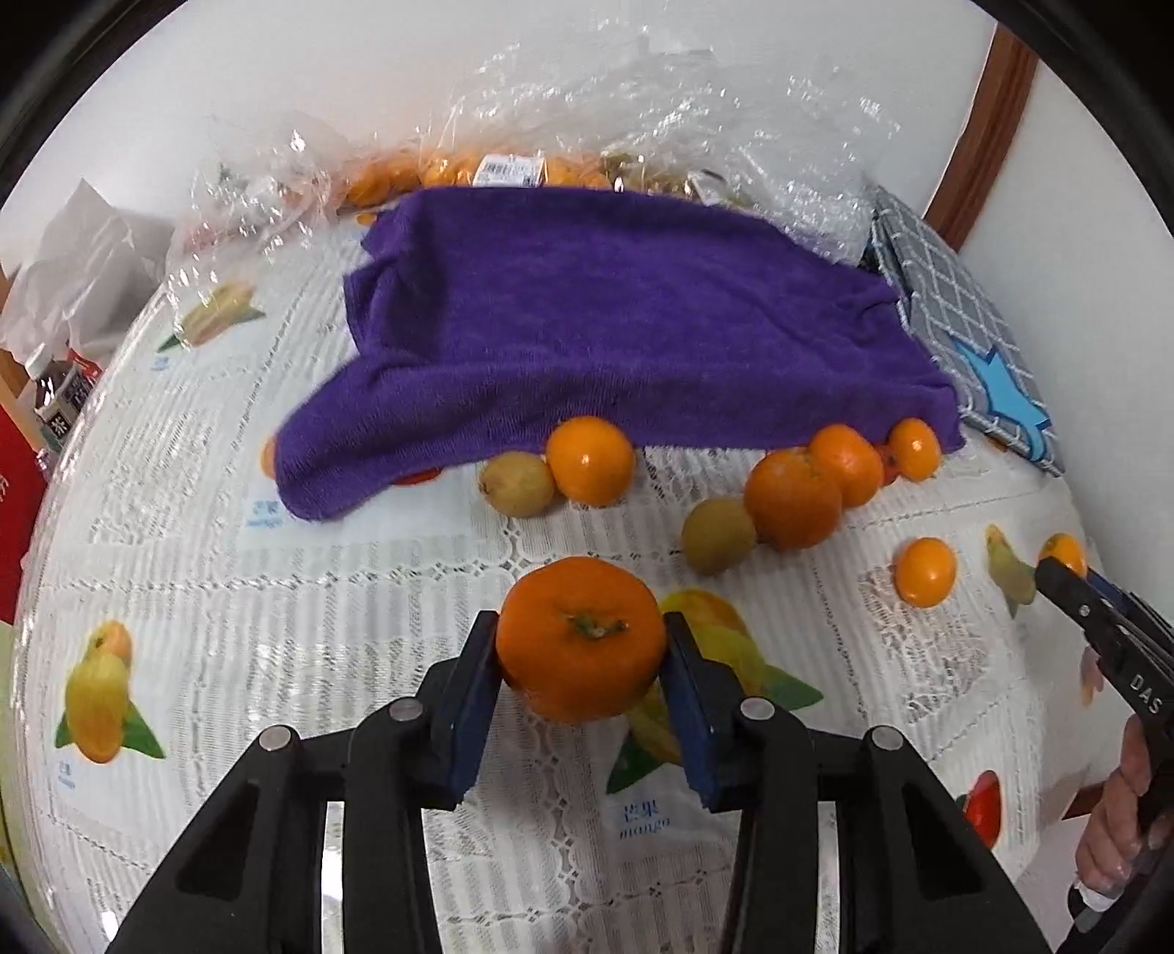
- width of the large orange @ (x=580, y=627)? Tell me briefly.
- roughly 0.039 metres
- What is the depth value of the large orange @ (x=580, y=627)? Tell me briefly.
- Close to 0.098 metres.
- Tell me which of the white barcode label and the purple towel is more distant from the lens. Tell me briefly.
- That would be the white barcode label.
